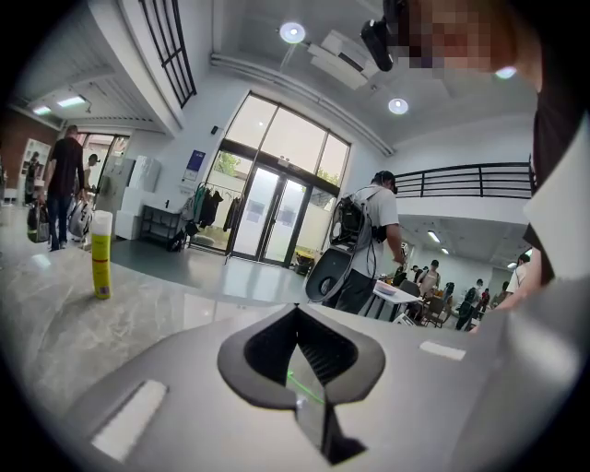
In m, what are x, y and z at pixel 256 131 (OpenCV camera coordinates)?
(-0.972, -2.693, 3.028)

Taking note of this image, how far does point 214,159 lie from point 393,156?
539.4 centimetres

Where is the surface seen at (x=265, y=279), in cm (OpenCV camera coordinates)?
(-55.9, 86.6, 262.5)

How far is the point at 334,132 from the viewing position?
3.689 m

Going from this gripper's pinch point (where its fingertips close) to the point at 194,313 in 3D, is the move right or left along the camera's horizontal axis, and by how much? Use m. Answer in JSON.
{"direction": "left", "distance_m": 0.318}

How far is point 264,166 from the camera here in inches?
126.94

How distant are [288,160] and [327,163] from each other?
124.1cm

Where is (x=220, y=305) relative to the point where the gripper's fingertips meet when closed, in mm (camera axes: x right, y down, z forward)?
(-274, 200, 328)

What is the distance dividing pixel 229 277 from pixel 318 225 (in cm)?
270.8

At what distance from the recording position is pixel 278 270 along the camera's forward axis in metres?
3.403

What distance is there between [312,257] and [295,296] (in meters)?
1.500

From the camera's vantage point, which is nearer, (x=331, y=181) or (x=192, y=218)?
(x=192, y=218)

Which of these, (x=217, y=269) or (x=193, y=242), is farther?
(x=193, y=242)

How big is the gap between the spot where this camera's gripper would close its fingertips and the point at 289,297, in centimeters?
233.1

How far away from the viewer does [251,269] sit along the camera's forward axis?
9.513 feet

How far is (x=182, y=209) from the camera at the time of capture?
2.377 metres

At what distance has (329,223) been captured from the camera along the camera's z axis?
4.070m

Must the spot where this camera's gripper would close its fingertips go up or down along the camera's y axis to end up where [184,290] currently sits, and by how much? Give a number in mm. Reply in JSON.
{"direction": "down", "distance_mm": 155}

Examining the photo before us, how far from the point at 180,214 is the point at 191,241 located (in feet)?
2.471

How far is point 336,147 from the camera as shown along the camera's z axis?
12.629 feet

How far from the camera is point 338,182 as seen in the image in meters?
4.003

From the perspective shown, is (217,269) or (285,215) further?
(285,215)

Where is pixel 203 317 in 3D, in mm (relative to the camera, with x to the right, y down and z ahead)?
(-279, 251, 345)

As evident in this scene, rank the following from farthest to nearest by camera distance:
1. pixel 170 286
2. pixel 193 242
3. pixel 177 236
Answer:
pixel 193 242 > pixel 177 236 > pixel 170 286

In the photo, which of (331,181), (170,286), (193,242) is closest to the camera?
(170,286)

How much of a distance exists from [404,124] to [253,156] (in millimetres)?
4819

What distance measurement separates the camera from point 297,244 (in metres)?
3.802
